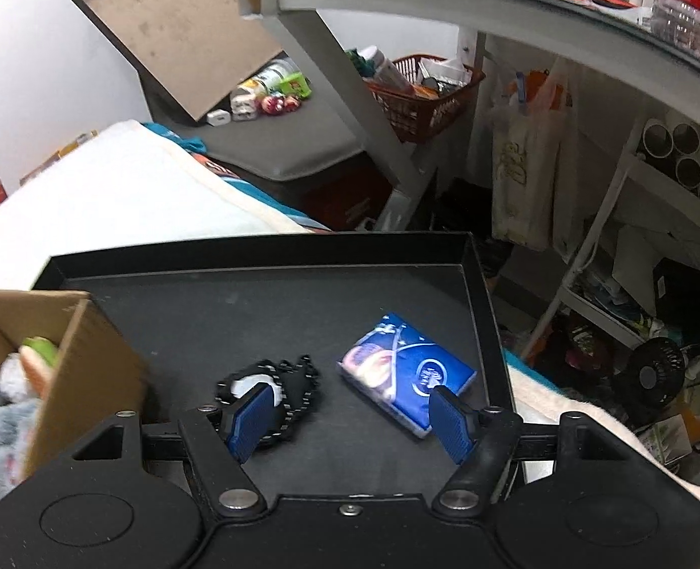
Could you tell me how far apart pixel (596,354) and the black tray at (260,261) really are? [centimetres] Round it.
The distance is about 68cm.

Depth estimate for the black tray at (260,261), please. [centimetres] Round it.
30cm, roughly.

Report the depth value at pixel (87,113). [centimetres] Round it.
Looks like 114cm.

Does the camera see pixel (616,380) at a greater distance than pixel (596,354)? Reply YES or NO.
NO.

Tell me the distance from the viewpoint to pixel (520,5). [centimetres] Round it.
14cm from the camera.

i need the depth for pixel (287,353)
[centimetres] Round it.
Depth: 26cm.

